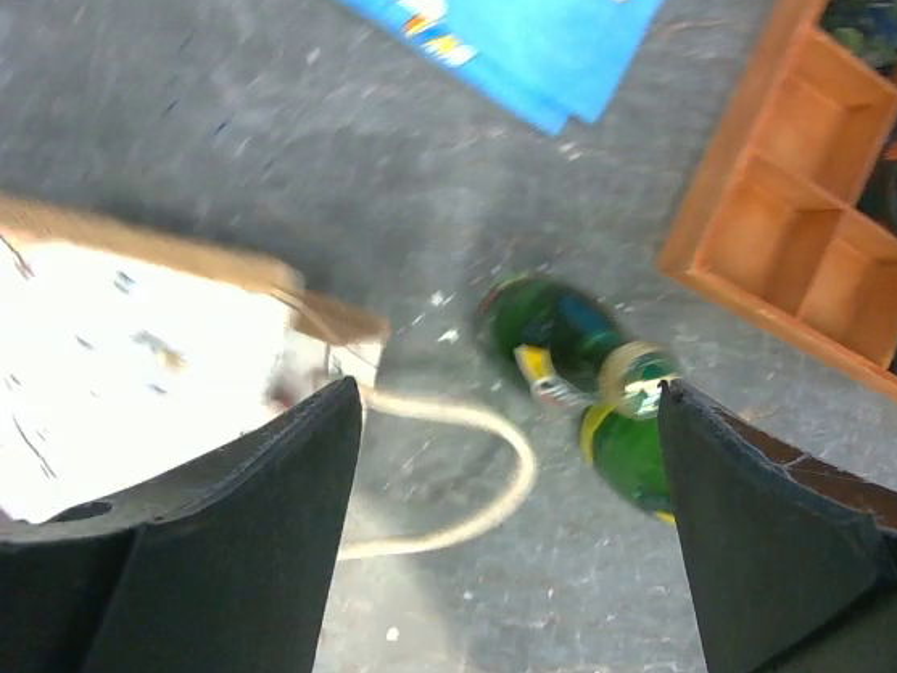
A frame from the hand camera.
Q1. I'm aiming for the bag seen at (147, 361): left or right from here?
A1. Left.

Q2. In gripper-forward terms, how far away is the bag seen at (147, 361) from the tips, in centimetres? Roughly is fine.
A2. 5 cm.

